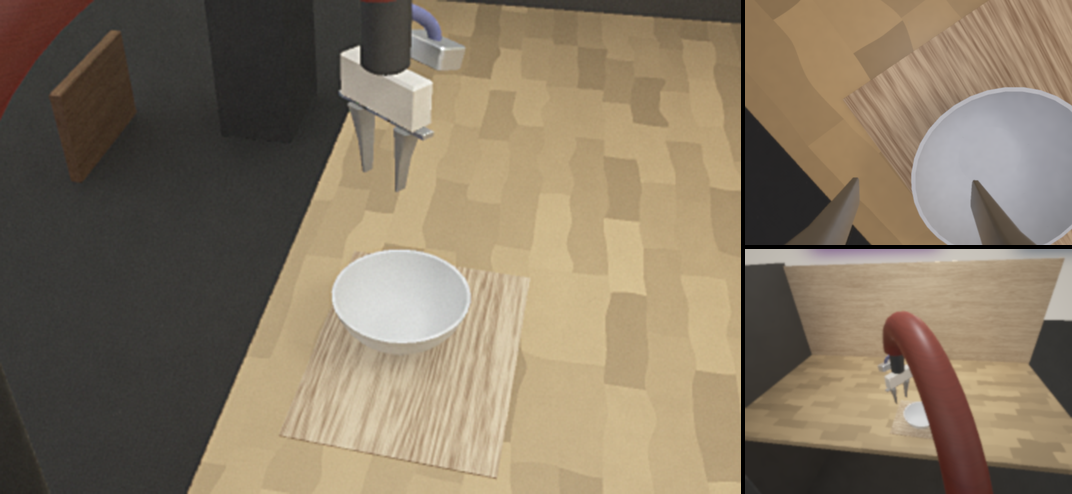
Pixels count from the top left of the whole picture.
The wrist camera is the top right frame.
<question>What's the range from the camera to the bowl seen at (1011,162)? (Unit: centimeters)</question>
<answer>26.3 centimeters</answer>
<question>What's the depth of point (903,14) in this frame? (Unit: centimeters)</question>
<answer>23.5 centimeters</answer>
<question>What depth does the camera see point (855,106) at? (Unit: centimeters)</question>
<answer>25.5 centimeters</answer>
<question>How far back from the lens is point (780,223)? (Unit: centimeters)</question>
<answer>130.1 centimeters</answer>
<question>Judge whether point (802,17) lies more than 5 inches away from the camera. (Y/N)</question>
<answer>Y</answer>
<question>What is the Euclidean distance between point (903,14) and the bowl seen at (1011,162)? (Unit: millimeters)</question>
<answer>161 millimeters</answer>
